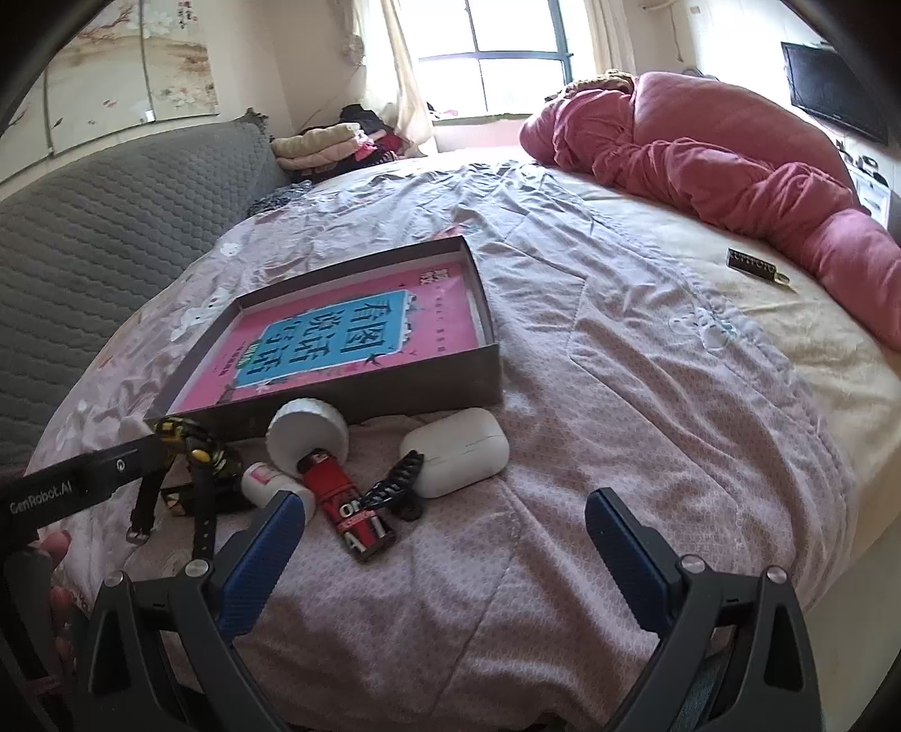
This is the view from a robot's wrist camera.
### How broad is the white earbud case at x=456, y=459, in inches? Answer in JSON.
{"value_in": 1.8}

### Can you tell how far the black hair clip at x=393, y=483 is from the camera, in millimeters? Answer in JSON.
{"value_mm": 169}

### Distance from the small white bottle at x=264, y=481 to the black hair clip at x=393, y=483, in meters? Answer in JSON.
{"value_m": 0.078}

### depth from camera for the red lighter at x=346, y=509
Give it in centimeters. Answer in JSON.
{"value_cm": 16.9}

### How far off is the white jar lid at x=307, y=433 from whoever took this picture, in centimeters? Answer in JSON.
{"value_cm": 19.0}

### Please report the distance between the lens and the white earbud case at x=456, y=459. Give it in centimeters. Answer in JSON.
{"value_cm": 17.7}

